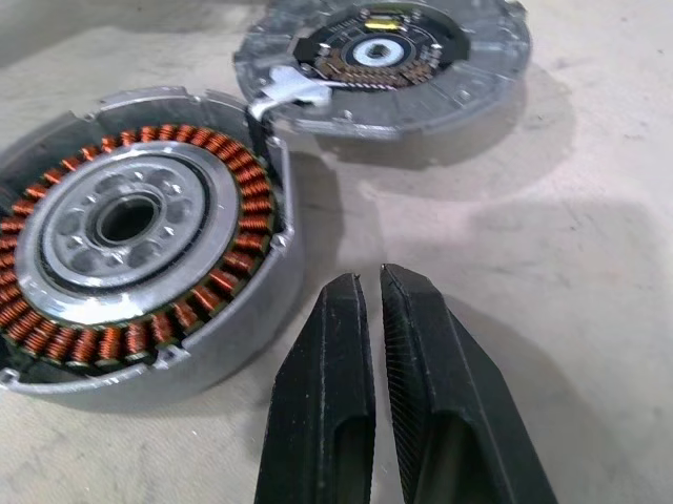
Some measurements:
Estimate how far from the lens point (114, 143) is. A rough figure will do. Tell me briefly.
Its depth is about 128 mm.
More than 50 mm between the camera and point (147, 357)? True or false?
true
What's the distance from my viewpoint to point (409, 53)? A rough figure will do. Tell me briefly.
Somewhere near 129 mm.
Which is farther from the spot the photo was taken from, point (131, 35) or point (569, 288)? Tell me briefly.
Point (131, 35) is more distant.
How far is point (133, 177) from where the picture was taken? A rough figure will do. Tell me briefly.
Estimated at 116 mm.
